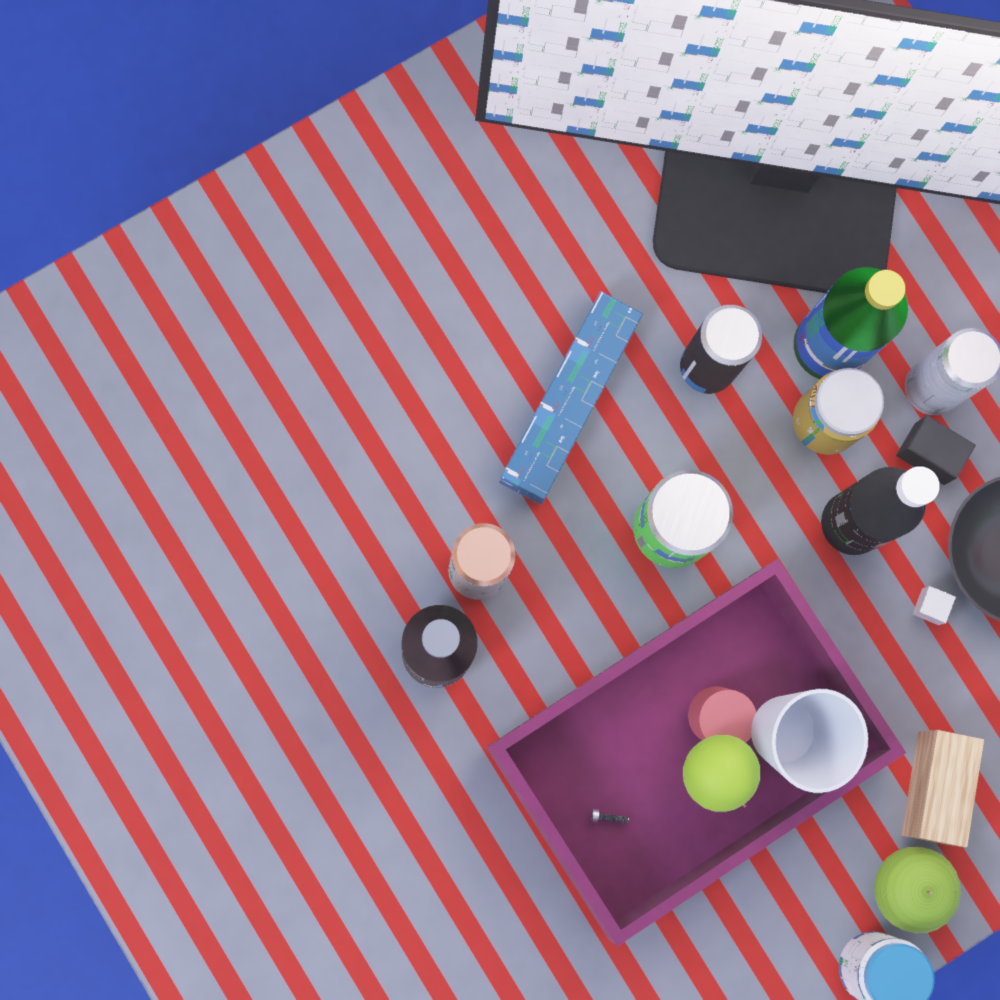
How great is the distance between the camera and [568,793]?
1.708 meters

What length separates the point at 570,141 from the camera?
1796mm

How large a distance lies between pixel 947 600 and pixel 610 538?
0.308 metres

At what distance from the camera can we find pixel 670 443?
5.775 ft

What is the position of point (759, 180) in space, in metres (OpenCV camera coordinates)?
(0.240, -0.296, 1.776)

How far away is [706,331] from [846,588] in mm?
287

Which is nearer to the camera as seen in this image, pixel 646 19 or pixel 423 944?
pixel 646 19

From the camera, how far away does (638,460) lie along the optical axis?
1757 mm

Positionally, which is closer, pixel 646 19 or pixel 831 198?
pixel 646 19

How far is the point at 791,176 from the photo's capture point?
175.2cm

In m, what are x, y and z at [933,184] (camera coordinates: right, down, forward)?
(0.382, -0.278, 1.688)

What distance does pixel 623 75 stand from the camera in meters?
1.543

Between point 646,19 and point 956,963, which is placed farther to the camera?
point 956,963

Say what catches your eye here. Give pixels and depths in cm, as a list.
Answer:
- bottle (438,645): 153.9 cm
- box (570,398): 172.5 cm

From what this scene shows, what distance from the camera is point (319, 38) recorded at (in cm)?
250.9

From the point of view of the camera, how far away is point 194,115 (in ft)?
8.155

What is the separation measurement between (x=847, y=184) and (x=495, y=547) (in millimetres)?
506

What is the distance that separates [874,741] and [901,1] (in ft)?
2.315
